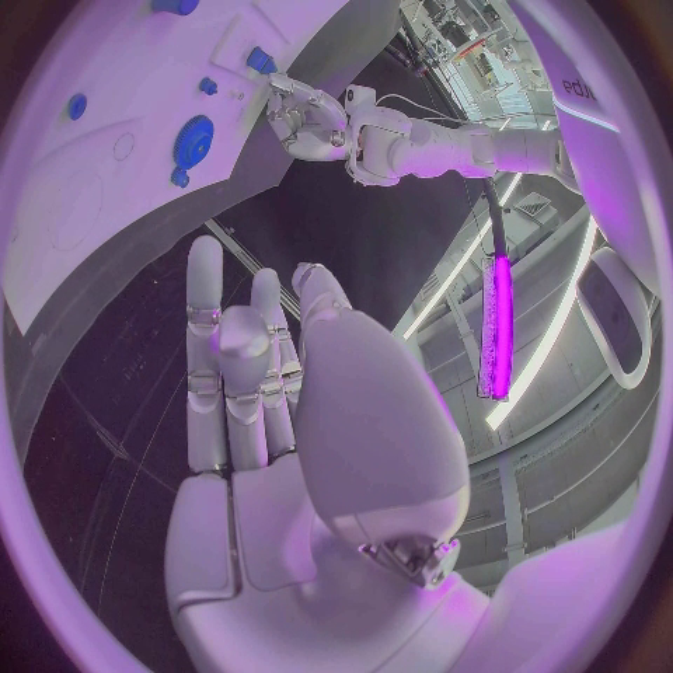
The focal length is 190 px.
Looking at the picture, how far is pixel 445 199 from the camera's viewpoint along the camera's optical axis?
1.091 meters

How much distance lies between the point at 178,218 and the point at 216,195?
0.358 feet

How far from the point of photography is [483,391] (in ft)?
1.438

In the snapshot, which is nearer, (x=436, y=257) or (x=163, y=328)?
(x=163, y=328)

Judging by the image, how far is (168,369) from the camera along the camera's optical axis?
599mm

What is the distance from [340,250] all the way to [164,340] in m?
1.071

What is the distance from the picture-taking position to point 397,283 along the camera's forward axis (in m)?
1.366

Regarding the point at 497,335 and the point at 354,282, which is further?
the point at 354,282

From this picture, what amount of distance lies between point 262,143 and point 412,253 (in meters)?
1.206

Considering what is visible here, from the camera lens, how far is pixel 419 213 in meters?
1.131

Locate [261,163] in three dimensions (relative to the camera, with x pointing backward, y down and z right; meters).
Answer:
(-0.405, -0.368, -0.184)

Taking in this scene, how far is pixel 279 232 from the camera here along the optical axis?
110.5cm

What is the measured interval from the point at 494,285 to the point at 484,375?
0.798 feet

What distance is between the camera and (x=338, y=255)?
1.225 meters

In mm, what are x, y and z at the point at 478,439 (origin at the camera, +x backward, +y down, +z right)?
(-1970, 1131, 2017)

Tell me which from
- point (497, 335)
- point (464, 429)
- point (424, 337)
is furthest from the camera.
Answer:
point (424, 337)

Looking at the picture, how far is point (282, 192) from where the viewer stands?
3.263ft

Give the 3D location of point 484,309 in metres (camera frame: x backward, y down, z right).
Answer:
(-0.495, -0.070, 0.500)

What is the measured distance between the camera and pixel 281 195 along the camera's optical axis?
1.000 meters

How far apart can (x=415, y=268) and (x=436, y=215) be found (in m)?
0.362

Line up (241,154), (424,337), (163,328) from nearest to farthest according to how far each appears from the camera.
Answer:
(241,154) < (163,328) < (424,337)

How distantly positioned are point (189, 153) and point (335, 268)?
3.713ft
